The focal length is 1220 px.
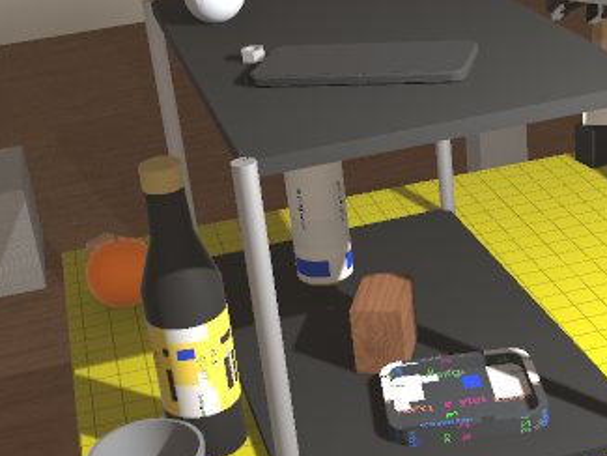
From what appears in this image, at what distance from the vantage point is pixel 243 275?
1176 mm

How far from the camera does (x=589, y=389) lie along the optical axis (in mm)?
925

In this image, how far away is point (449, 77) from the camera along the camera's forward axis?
79.7cm

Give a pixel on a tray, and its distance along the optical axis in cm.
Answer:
[464,397], 93.2 cm

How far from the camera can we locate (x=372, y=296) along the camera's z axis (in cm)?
98.3
